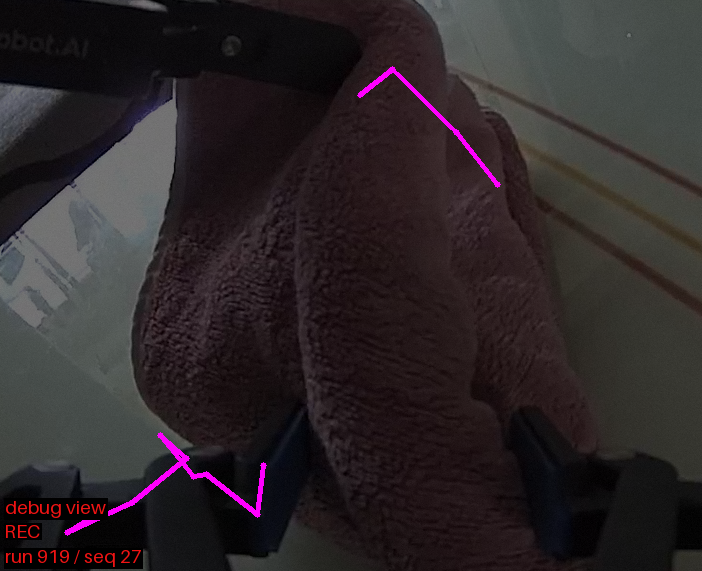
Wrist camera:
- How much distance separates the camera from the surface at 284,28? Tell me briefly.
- 6 inches from the camera.
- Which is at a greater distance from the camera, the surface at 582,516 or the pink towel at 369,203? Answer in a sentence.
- The pink towel at 369,203 sits farther back.
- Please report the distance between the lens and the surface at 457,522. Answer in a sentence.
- It's roughly 5 inches from the lens.
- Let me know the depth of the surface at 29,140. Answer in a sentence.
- The depth is 31 inches.
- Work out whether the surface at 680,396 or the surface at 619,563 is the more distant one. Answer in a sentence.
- That's the surface at 680,396.
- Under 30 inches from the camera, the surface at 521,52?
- yes
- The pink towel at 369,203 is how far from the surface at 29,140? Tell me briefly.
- Somewhere around 31 inches.
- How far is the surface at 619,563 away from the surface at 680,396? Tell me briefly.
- 5 inches or so.
